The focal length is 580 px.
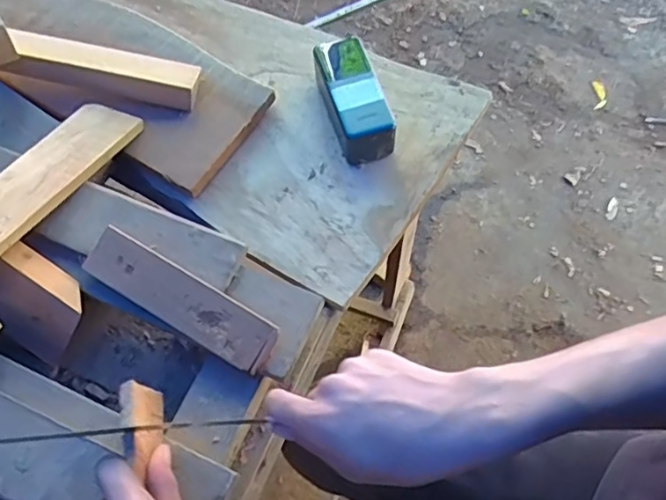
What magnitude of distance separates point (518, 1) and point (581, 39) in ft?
0.665

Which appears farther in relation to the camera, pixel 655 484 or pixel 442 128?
pixel 442 128

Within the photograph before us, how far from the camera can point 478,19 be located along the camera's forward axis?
5.112ft

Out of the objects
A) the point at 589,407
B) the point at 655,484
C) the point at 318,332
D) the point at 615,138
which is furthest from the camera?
the point at 615,138

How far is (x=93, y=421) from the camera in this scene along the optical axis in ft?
1.532

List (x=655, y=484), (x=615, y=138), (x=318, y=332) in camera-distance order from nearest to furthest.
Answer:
(x=655, y=484)
(x=318, y=332)
(x=615, y=138)

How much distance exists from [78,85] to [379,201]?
34.5 centimetres

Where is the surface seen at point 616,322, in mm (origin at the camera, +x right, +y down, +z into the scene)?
(589, 151, 1198)

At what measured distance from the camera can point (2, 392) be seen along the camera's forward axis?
0.473m

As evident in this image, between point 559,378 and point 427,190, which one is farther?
point 427,190

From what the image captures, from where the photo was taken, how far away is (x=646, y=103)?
142.1cm

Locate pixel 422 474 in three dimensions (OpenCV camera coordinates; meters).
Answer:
(0.055, 0.136, 0.352)

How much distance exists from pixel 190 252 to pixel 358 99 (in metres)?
0.229

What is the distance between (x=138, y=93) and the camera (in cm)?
62.3

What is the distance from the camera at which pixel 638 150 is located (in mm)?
1369

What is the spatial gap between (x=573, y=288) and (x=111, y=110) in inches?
39.33

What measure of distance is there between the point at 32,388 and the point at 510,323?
3.143 ft

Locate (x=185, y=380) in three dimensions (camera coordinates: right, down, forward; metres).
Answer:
(-0.136, 0.120, 0.534)

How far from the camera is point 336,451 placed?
1.213ft

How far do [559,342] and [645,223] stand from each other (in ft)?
1.155

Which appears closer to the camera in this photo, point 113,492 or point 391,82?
point 113,492

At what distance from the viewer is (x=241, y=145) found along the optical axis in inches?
24.86

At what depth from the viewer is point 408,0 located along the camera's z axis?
5.225ft
